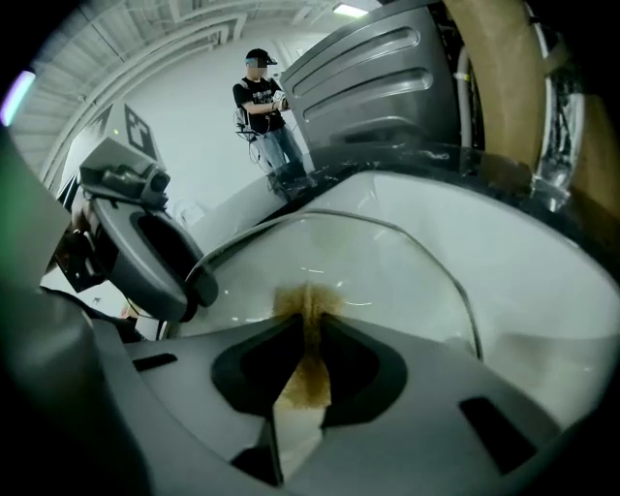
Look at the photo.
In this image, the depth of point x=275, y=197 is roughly 19.3 cm.
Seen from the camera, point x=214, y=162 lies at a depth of 144.6 cm.
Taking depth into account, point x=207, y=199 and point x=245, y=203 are 190.2 cm apart.
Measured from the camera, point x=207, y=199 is 159.3 cm away.
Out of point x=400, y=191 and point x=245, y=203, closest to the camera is point x=400, y=191.
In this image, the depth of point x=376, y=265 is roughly 18.3 cm.
